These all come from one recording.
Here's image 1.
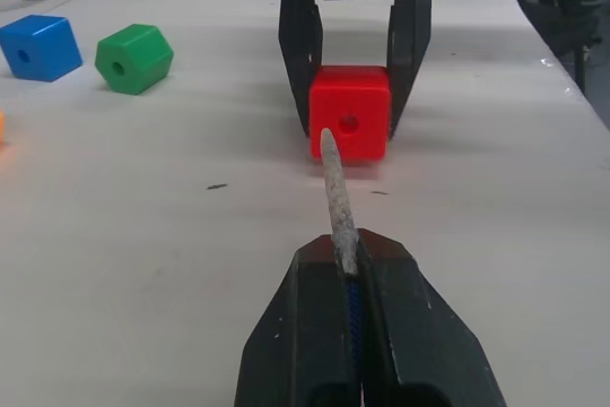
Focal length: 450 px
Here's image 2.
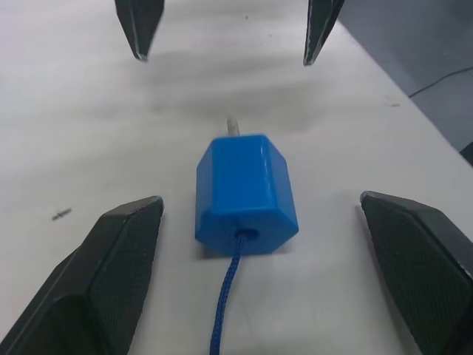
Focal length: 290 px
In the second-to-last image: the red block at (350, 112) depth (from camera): 6 inches
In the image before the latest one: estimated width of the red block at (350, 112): 1 inch
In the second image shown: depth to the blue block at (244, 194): 3 inches
